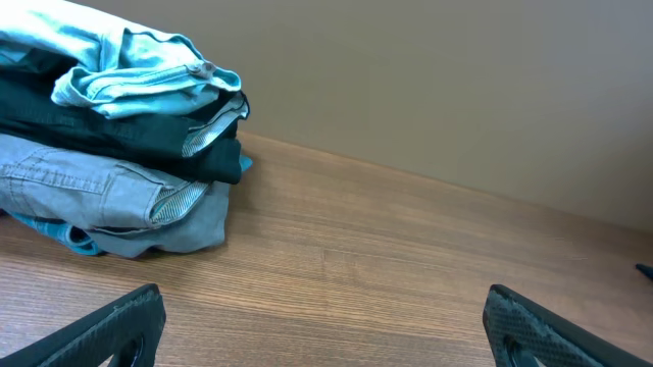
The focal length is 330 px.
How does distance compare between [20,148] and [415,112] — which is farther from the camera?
[415,112]

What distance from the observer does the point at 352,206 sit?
1.619 ft

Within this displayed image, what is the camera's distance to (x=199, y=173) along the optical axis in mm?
314

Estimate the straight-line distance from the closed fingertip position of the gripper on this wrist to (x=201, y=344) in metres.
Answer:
0.202

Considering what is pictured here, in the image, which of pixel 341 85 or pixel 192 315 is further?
pixel 341 85

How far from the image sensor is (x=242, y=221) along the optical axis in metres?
0.387

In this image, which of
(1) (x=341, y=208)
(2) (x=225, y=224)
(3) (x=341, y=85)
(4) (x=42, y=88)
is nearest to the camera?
(4) (x=42, y=88)

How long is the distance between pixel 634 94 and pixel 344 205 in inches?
23.60

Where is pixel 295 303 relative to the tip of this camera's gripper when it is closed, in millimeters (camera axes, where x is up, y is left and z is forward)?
(-78, 29, 216)

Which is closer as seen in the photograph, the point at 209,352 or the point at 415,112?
the point at 209,352

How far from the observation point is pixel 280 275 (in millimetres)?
334

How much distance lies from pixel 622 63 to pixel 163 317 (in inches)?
31.18

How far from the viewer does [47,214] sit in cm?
24.9

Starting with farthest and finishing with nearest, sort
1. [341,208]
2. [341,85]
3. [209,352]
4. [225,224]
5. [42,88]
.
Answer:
[341,85] → [341,208] → [225,224] → [42,88] → [209,352]

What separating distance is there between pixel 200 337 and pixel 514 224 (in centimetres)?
57.6

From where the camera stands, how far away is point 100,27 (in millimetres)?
284

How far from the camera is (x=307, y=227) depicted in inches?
16.38

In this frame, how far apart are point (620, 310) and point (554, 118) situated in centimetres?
34.5

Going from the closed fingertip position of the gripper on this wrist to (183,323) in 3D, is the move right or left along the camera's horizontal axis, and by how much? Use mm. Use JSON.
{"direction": "left", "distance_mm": 113}

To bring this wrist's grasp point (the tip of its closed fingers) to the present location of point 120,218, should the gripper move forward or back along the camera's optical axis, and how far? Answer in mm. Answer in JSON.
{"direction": "forward", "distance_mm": 152}

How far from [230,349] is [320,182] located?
1.008 feet

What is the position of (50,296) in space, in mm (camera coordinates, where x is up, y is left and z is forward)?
(-84, 208, 246)

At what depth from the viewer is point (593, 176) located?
708mm

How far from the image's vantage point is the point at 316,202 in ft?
1.545

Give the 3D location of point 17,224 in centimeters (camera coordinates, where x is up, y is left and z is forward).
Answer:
(-3.6, 27.3, 28.9)

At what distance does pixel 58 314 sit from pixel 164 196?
11.0 centimetres

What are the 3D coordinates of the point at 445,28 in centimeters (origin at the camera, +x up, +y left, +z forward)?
(25.2, -19.0, 53.1)
